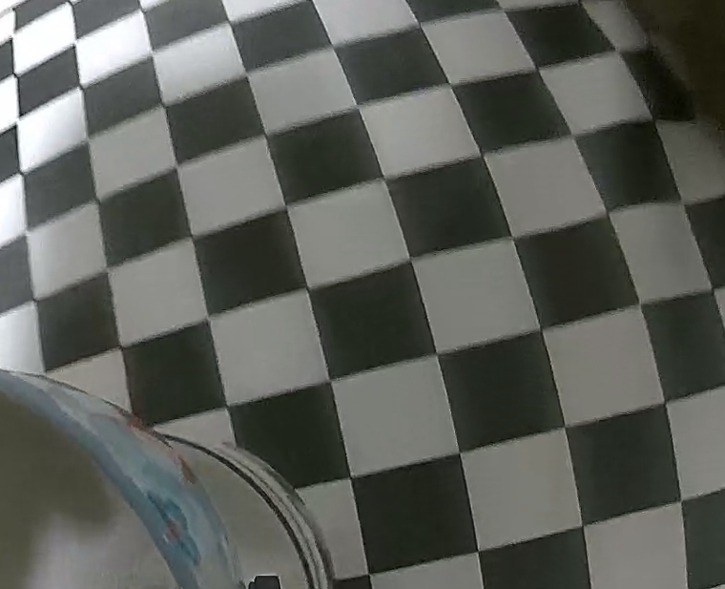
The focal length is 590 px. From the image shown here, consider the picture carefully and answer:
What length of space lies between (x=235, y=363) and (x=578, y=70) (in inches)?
7.92

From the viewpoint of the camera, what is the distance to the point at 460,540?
20.4 cm

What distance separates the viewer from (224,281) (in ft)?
0.780

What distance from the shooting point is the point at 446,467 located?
0.211 m

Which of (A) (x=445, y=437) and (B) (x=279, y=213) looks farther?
(B) (x=279, y=213)

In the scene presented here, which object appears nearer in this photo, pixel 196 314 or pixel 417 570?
pixel 417 570

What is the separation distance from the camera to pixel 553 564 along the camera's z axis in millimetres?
197

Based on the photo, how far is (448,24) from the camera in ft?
0.839

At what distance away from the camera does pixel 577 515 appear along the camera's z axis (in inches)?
7.92

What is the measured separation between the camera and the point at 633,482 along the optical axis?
0.202 metres

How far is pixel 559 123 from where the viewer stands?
0.783ft

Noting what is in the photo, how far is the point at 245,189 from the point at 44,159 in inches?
4.47

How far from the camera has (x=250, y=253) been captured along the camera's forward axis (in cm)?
24.0

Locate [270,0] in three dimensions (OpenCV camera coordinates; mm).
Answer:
(-37, -150, 270)

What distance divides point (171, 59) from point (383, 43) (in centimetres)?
10.2

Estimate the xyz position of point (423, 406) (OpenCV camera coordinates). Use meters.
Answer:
(0.023, 0.041, 0.218)

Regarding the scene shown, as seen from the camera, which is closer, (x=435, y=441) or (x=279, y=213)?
(x=435, y=441)

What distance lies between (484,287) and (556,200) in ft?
0.162

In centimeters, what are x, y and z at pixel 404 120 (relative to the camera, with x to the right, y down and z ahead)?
(2.0, -7.5, 24.6)

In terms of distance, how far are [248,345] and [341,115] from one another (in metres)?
0.107

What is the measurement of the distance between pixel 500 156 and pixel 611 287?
0.068 meters
